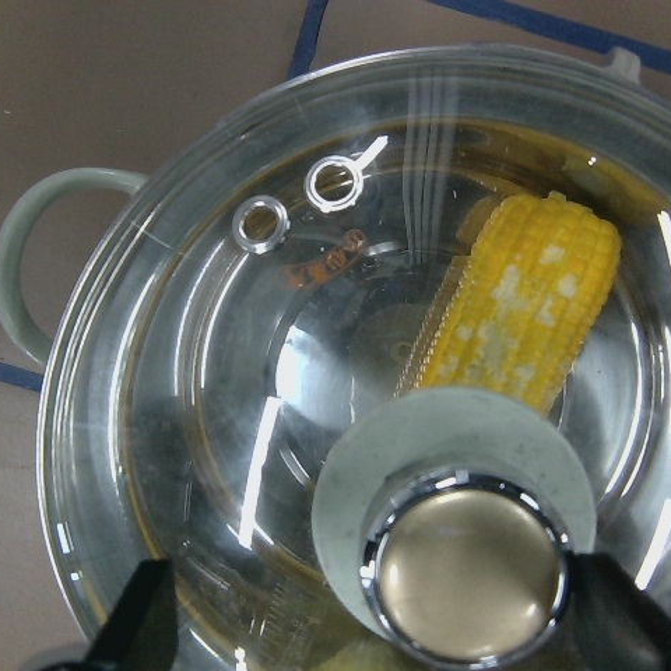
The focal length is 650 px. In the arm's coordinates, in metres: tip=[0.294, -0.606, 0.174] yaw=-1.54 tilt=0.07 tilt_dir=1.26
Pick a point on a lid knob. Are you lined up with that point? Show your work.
Lid knob: pixel (467, 566)
Spot straight below the gripper: (368, 569)
Error right in the picture ≈ 0.020 m
Error up in the picture ≈ 0.011 m
Picture right, in the arm's axes = (cos(yaw), sin(yaw)) = (cos(-1.54), sin(-1.54)) = (0.031, -1.000)
Picture up, in the arm's axes = (-sin(yaw), cos(yaw)) = (1.000, 0.031)
Move = error right × picture right + error up × picture up = 0.020 × (0.031, -1.000) + 0.011 × (1.000, 0.031) = (0.012, -0.020) m
New position = tip + move = (0.294, -0.606) + (0.012, -0.020) = (0.306, -0.626) m
Distance to move = √(0.012² + (-0.020)²) = 0.023 m
Lined up (within 0.02 m)? 0.023 ≥ 0.02, so no
